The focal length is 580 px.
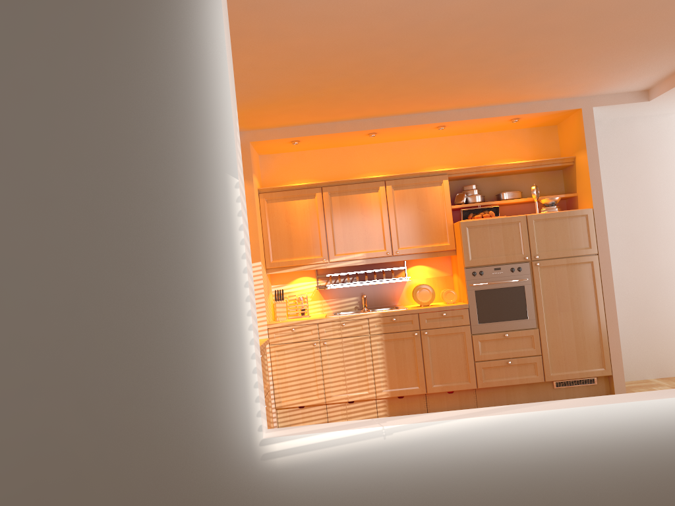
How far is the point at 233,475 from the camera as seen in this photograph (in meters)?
1.65

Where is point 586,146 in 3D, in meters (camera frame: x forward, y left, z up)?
(5.24, -2.23, 0.95)

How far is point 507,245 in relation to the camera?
5.22 m

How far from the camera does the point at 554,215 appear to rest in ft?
17.1

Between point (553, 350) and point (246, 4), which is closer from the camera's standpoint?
point (246, 4)

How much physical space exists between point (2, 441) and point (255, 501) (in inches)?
29.1

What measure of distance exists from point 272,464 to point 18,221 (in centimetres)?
101

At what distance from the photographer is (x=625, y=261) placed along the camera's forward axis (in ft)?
19.0

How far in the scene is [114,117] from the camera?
1692 mm

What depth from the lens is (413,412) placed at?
5258mm

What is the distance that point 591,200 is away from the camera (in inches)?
206

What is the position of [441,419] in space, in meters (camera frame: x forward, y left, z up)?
(1.67, -0.30, -0.48)

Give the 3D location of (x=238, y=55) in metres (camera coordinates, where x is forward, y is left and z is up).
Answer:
(3.50, 0.59, 1.18)

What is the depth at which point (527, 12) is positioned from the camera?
3300 mm

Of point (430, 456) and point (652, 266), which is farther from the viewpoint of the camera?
point (652, 266)

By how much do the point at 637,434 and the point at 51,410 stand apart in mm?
1661

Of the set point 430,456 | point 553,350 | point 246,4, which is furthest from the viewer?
point 553,350

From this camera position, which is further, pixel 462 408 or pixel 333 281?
pixel 333 281

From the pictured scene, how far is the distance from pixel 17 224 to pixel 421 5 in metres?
2.30

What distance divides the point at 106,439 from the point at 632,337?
5.45 meters

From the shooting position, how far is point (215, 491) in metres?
1.65

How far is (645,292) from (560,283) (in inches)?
47.9

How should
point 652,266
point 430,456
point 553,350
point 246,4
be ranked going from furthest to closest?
point 652,266
point 553,350
point 246,4
point 430,456
